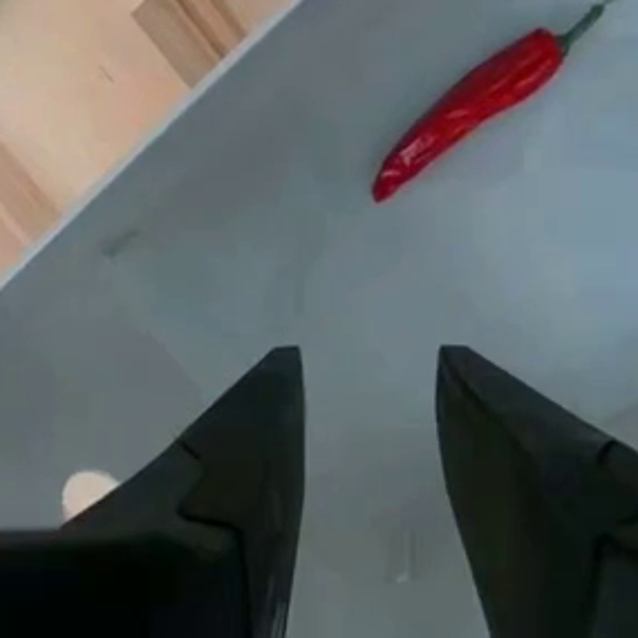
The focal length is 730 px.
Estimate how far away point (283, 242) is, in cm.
19.5
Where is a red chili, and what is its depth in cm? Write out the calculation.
Position in the image: (513, 72)
Edges: (378, 170), (606, 7)
Apparent size = √((606 − 378)² + (170 − 7)²) = 280 px
True size ≈ 6.2 cm
Distance = focal length × true size / apparent size = 730 × 6.2 / 280 = 16.2 cm
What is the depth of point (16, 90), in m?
0.20
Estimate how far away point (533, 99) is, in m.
0.17
